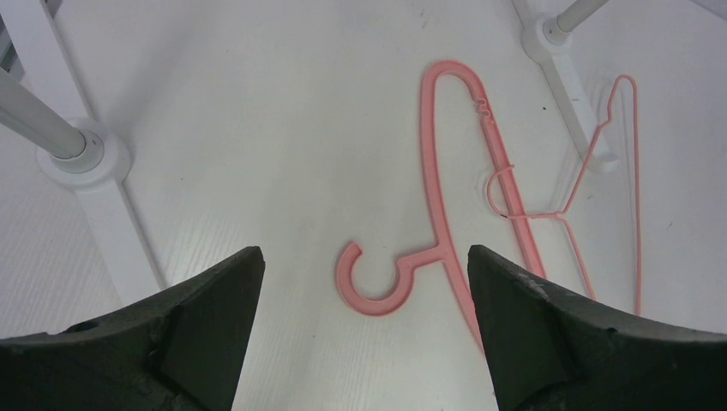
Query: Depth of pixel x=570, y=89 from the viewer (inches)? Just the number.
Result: 18.2
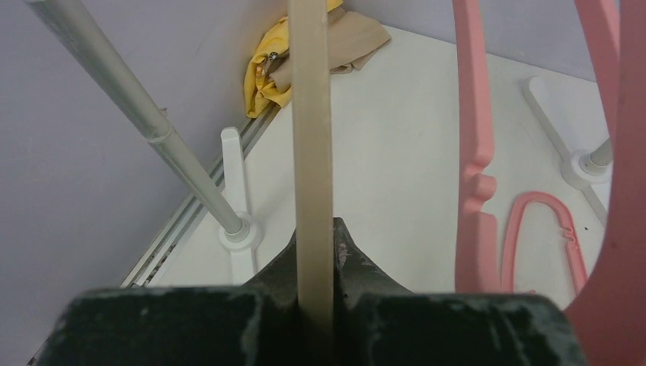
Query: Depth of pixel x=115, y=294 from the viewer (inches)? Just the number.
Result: 1.3
